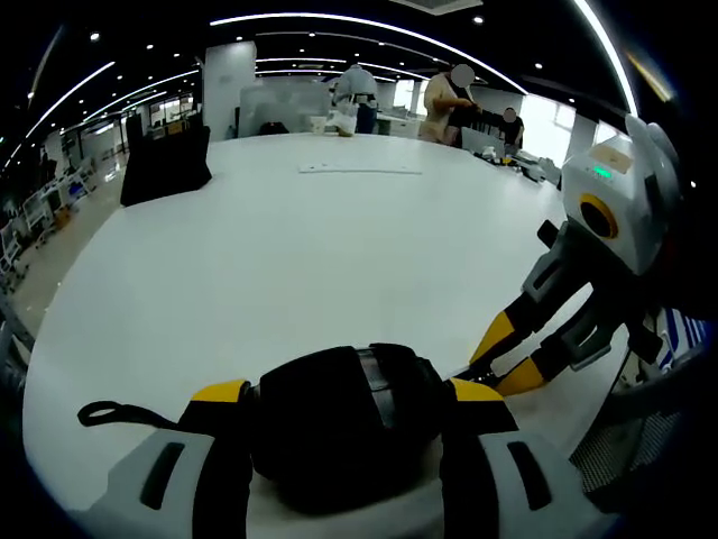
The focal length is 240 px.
**Question:** Could you estimate how far the black tape measure case seen at <338, 438> is from the camera? (in centimeters) A rough figure will do.
**Answer:** 6

**Question:** Could you estimate how far the point at <509, 283> is from the camera? (in centimeters) A rough figure will do.
**Answer:** 25

**Question:** Could you estimate how far the point at <417, 149> is from the camera? (in centimeters) A rough figure will do.
**Answer:** 83

**Question:** Could you estimate how far the point at <463, 180> is from the camera? (in centimeters) A rough figure will do.
**Answer:** 58

**Question:** Could you estimate how far the point at <421, 143> is from the camera? (in centimeters) A rough figure will do.
**Answer:** 102

**Question:** Could you estimate how far the point at <272, 349> is from the camera? (in centimeters) A rough figure will do.
**Answer:** 16

